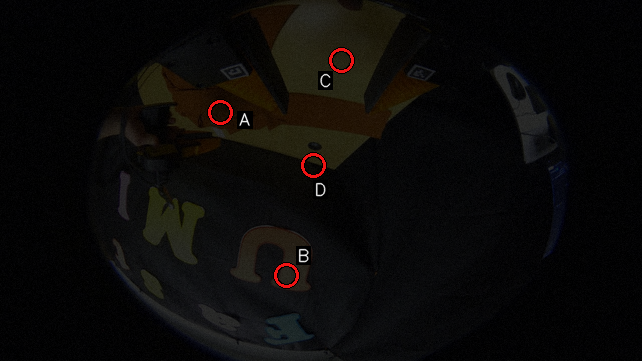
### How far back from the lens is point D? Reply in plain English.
Somewhere near 73.2 cm.

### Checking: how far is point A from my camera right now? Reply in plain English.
About 43.8 cm.

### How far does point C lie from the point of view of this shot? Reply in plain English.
The depth is 23.9 cm.

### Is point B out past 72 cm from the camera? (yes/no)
No.

